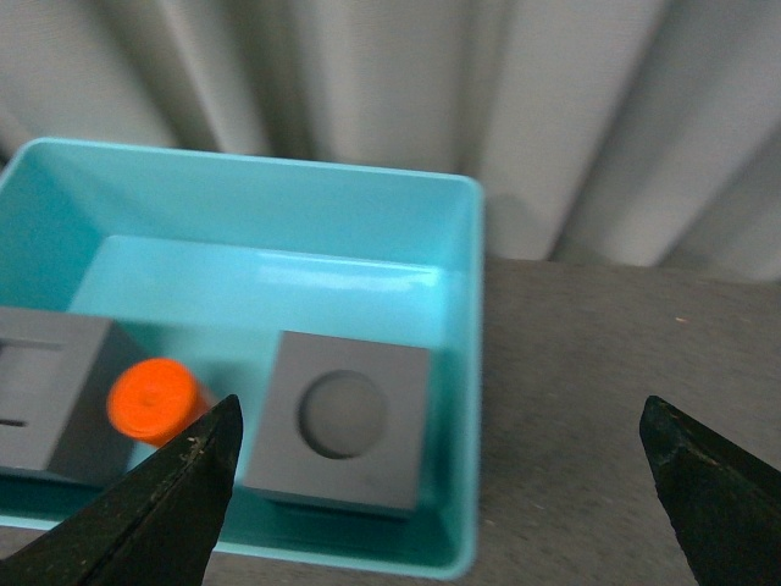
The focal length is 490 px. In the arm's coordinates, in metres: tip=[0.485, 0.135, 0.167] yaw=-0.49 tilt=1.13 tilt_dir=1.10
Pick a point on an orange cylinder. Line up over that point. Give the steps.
Orange cylinder: pixel (153, 398)
Where the gripper would land: (406, 558)
Error right in the image ≈ -0.142 m
Error up in the image ≈ 0.066 m
Image right, in the arm's axes = (cos(yaw), sin(yaw)) = (cos(-0.49), sin(-0.49)) = (0.882, -0.471)
Image up, in the arm's axes = (-sin(yaw), cos(yaw)) = (0.471, 0.882)
Move = error right · image right + error up · image up = -0.142 · (0.882, -0.471) + 0.066 · (0.471, 0.882) = (-0.094, 0.125) m
Goal = tip + move = (0.485, 0.135) + (-0.094, 0.125) = (0.391, 0.260) m
Length of the move = √((-0.094)² + 0.125²) = 0.156 m
Already lined up (within 0.02 m)? 0.156 ≥ 0.02, so no
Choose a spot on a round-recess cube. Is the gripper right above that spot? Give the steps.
Round-recess cube: pixel (348, 421)
Where the gripper would land: (406, 558)
Error right in the image ≈ -0.034 m
Error up in the image ≈ 0.060 m
Image right, in the arm's axes = (cos(yaw), sin(yaw)) = (cos(-0.49), sin(-0.49)) = (0.882, -0.471)
Image up, in the arm's axes = (-sin(yaw), cos(yaw)) = (0.471, 0.882)
Move = error right · image right + error up · image up = -0.034 · (0.882, -0.471) + 0.060 · (0.471, 0.882) = (-0.002, 0.069) m
Goal = tip + move = (0.485, 0.135) + (-0.002, 0.069) = (0.483, 0.204) m
Length of the move = √((-0.002)² + 0.069²) = 0.069 m
Lined up (within 0.02 m)? 0.069 ≥ 0.02, so no
